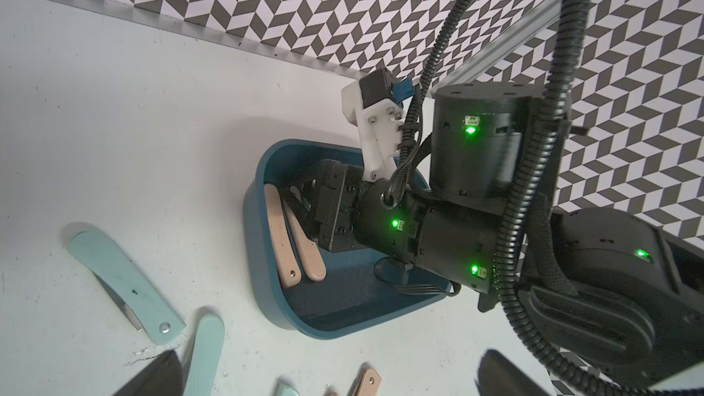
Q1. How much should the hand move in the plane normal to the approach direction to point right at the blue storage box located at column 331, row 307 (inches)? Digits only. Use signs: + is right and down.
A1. 0.6, 6.5

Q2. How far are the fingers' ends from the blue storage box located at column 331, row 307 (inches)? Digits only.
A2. 9.3

